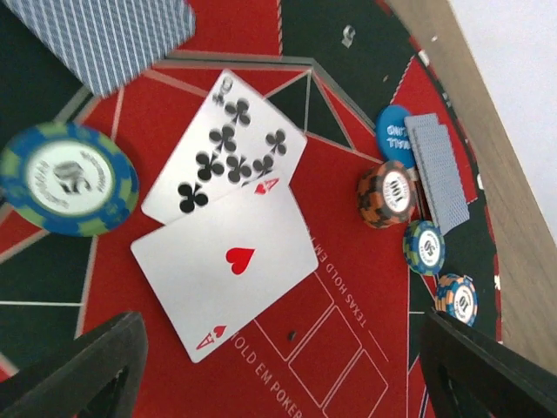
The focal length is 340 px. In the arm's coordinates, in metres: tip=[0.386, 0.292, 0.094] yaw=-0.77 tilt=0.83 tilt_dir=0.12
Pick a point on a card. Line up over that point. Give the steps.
Card: at (218, 266)
Where the gripper would land: (193, 307)
Error right in the image ≈ 0.010 m
Error up in the image ≈ 0.018 m
Image right, in the arm's axes = (cos(yaw), sin(yaw)) = (cos(-0.77), sin(-0.77)) = (0.718, -0.696)
Image up, in the arm's axes = (-sin(yaw), cos(yaw)) = (0.696, 0.718)
Move = error right × image right + error up × image up = 0.010 × (0.718, -0.696) + 0.018 × (0.696, 0.718) = (0.020, 0.006) m
Goal = tip + move = (0.386, 0.292) + (0.020, 0.006) = (0.406, 0.298) m
Distance to move = √(0.020² + 0.006²) = 0.021 m
Lined up to begin with (within 0.02 m)? 0.021 ≥ 0.02, so no
